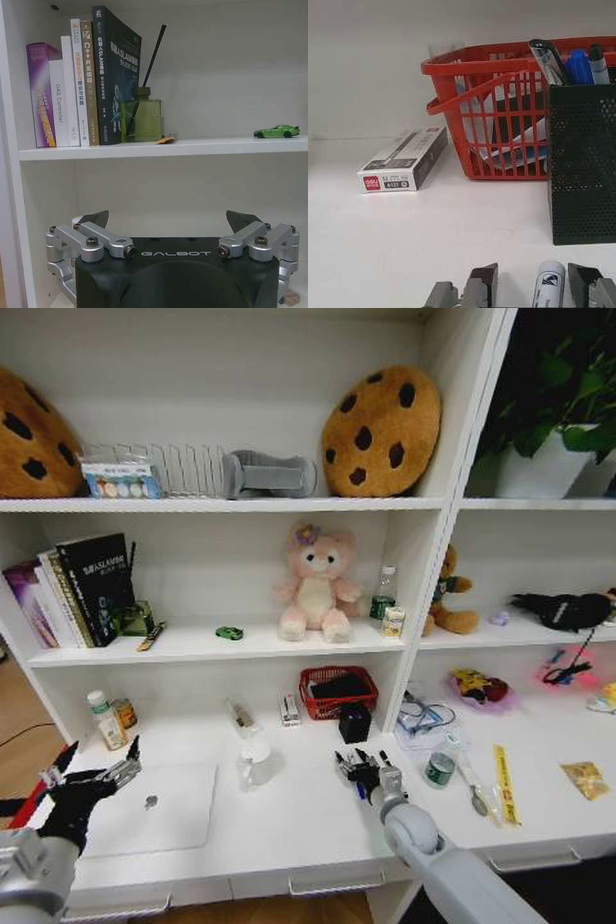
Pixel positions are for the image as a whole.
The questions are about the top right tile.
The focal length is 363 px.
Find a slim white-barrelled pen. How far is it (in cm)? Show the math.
Pixel: (547, 282)
Edge pixels: (536, 283), (564, 286)
Size in pixels = sqrt((564 - 536)**2 + (286 - 283)**2) = 28 px
True size ~ 1.6 cm
Depth = focal length * true size / size in pixels = 363 * 1.6 / 28 = 20.7 cm
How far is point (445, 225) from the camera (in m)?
0.293
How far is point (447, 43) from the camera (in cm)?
45.8
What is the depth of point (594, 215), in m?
0.244
